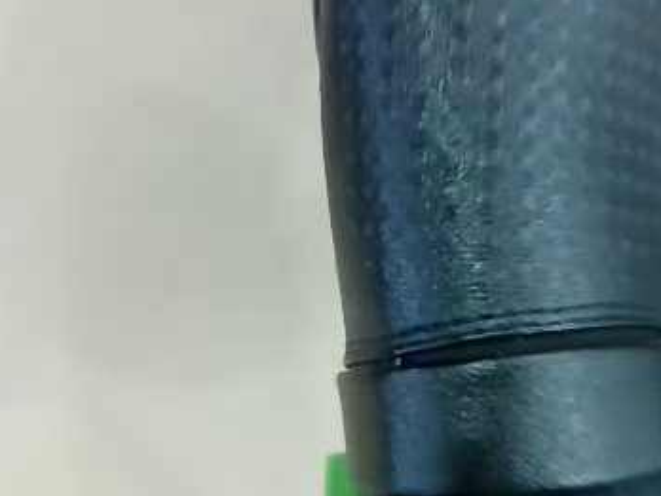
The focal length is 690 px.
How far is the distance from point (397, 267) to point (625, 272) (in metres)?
0.035

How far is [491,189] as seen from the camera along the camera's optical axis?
0.320ft

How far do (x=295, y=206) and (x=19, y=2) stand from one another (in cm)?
15.3

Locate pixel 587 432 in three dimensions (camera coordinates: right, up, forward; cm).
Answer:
(3.7, -2.6, 9.2)

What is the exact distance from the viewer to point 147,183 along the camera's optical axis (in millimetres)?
298

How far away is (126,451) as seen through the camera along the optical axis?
36.2 centimetres

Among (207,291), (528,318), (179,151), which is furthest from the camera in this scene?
(207,291)

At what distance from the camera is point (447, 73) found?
9.9 cm

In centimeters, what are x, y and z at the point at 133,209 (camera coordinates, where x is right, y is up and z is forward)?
(-8.9, 1.8, 30.4)

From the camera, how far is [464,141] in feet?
0.324

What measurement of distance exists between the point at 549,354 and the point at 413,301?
2.2 cm

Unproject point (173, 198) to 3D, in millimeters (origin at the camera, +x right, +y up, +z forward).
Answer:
(-69, 22, 300)

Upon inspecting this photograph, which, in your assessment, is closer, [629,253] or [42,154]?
[629,253]

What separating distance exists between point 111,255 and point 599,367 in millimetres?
263

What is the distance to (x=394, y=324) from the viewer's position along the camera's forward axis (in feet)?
0.345

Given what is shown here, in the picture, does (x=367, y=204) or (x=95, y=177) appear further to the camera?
(x=95, y=177)

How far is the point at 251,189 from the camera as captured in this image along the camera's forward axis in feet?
0.970

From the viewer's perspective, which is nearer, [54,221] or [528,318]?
[528,318]

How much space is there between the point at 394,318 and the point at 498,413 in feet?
0.072

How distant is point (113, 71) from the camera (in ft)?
0.913

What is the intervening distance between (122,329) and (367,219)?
0.820 feet

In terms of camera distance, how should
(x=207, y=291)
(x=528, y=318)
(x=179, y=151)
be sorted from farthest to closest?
1. (x=207, y=291)
2. (x=179, y=151)
3. (x=528, y=318)

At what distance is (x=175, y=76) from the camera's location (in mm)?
278
